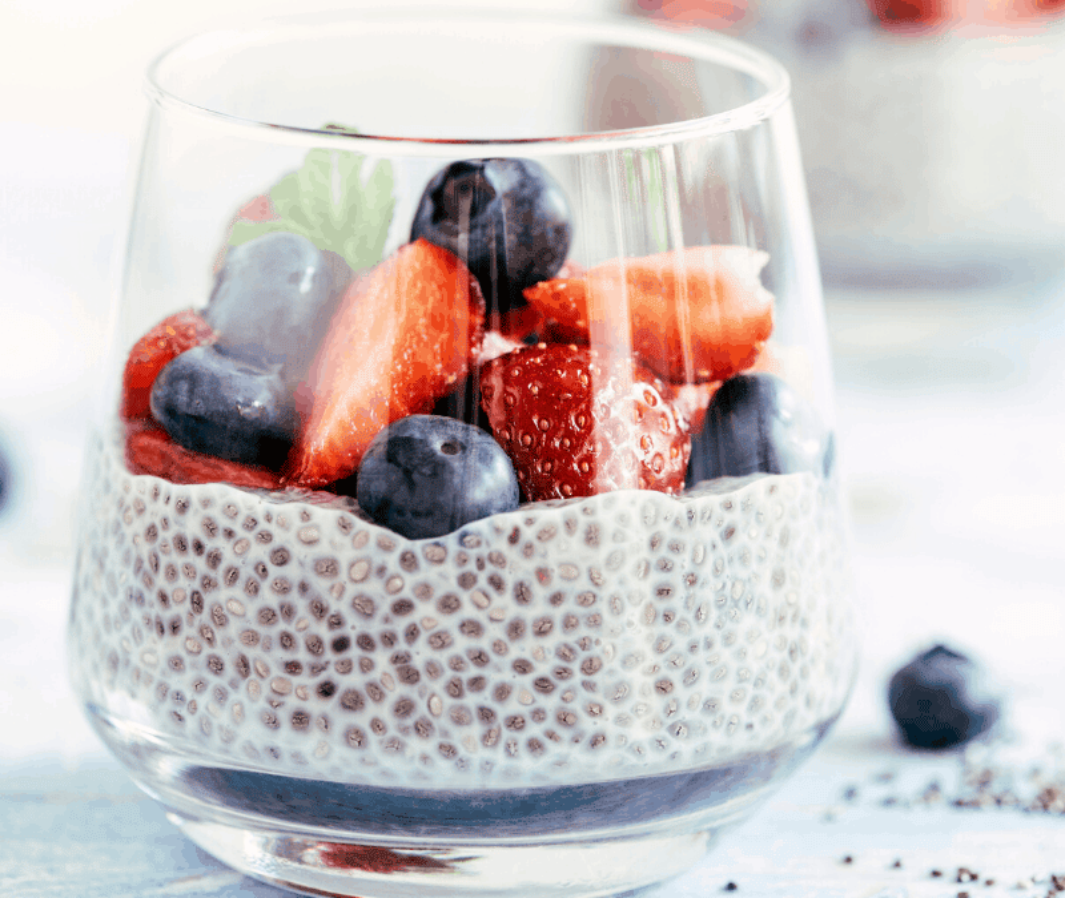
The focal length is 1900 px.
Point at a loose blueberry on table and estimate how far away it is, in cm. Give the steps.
Pixel: (943, 700)
Opposite edges: (888, 697), (1001, 704)
Size in the image = sqrt((1001 - 888)^2 + (704 - 697)^2) = 113 px
True size: about 1.5 cm
Depth = focal length * true size / size in the image = 1900 * 1.5 / 113 = 25.2 cm
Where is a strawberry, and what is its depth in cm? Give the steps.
Pixel: (386, 357)
Opposite edges: (298, 484), (455, 258)
Size in the image = sqrt((455 - 298)^2 + (484 - 258)^2) = 275 px
True size: about 2.5 cm
Depth = focal length * true size / size in the image = 1900 * 2.5 / 275 = 17.3 cm
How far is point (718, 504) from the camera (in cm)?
17.7
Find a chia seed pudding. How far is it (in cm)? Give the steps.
Pixel: (465, 631)
Opposite edges: (76, 625), (853, 641)
Size in the image = sqrt((853 - 76)^2 + (641 - 625)^2) = 777 px
True size: about 7.2 cm
Depth = focal length * true size / size in the image = 1900 * 7.2 / 777 = 17.6 cm
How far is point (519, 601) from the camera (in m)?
0.170
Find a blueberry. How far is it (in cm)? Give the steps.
Pixel: (498, 224)
Opposite edges: (431, 180), (561, 266)
Size in the image = sqrt((561 - 431)^2 + (266 - 180)^2) = 156 px
True size: about 1.4 cm
Depth = focal length * true size / size in the image = 1900 * 1.4 / 156 = 17.1 cm
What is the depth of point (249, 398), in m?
0.174
